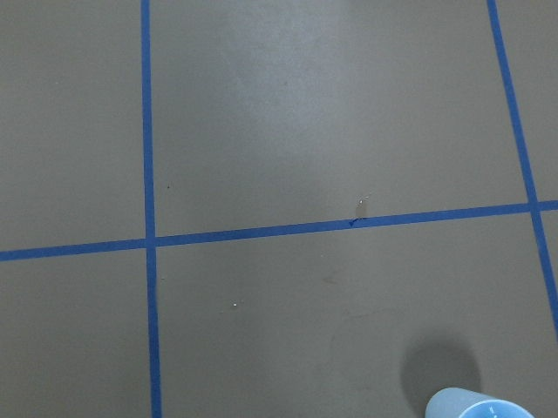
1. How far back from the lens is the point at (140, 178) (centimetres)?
43.3 centimeters from the camera.
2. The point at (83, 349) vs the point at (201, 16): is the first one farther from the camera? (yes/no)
No.
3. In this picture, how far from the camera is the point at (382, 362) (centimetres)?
Around 39.6 centimeters.
